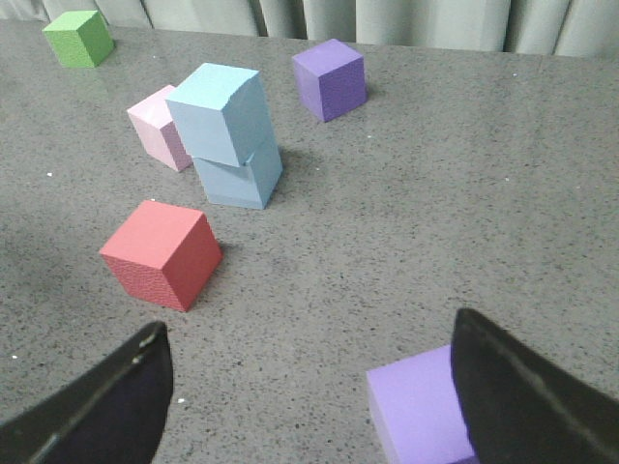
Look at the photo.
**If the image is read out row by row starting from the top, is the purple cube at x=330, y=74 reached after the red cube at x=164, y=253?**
No.

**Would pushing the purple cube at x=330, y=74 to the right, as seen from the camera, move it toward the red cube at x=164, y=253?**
No.

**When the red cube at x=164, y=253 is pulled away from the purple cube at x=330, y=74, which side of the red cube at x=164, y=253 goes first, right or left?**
Left.

